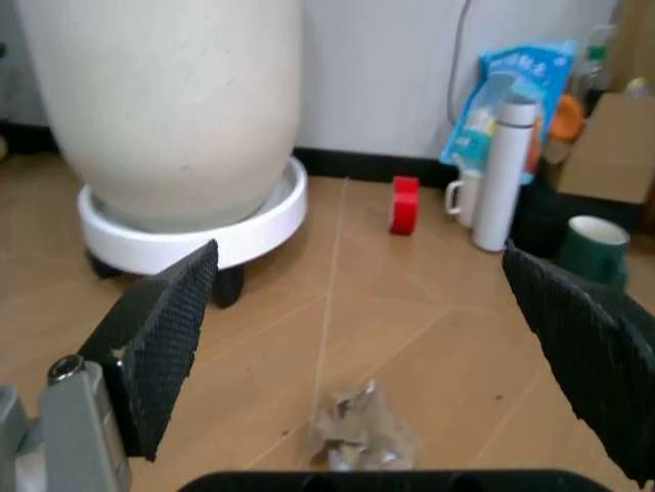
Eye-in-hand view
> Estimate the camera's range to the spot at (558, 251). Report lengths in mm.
Approximately 629 mm
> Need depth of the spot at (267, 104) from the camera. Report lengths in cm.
Approximately 46.9 cm
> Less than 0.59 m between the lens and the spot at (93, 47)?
Yep
